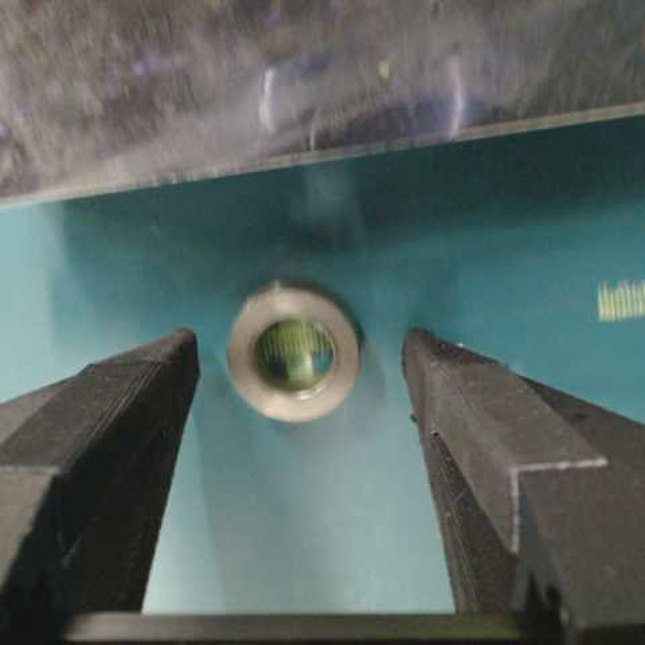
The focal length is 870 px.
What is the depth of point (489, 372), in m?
0.13
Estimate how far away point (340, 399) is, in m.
0.17
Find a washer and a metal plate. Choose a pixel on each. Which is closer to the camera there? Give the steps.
Washer: at (294, 352), depth ~ 17.2 cm
Metal plate: at (325, 82), depth ~ 13.6 cm
Depths: 13.6 < 17.2
Closer: metal plate
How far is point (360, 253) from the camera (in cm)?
16.9
